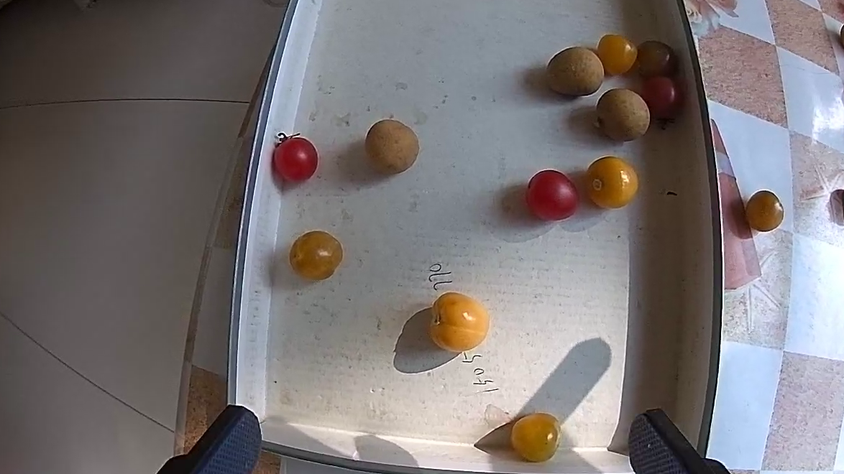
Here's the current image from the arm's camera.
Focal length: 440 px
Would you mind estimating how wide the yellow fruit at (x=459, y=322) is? 2.4 cm
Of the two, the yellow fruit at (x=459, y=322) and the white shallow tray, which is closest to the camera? the yellow fruit
